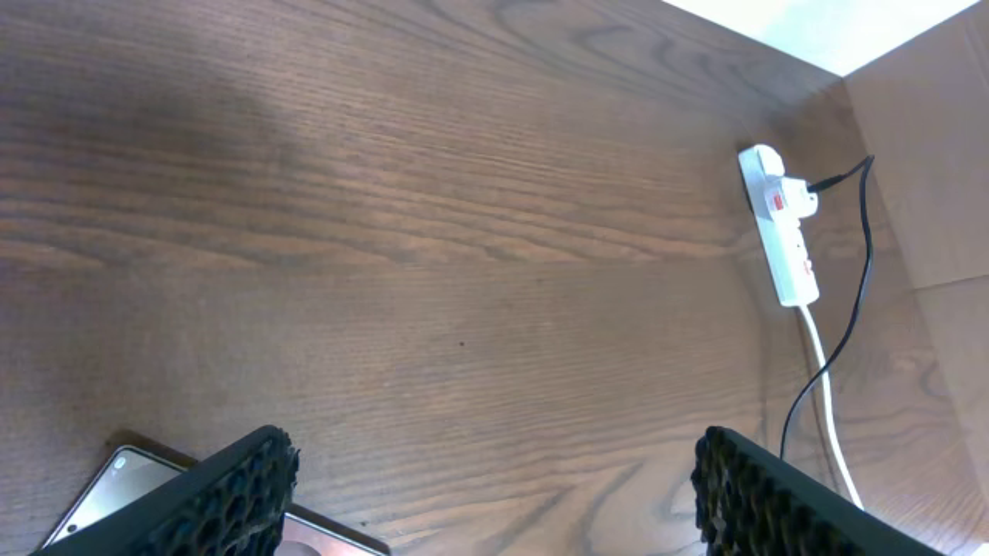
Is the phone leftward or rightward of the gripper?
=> left
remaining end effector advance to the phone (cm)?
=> roughly 10.5 cm
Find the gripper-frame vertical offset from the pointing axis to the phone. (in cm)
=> down: 11.9 cm
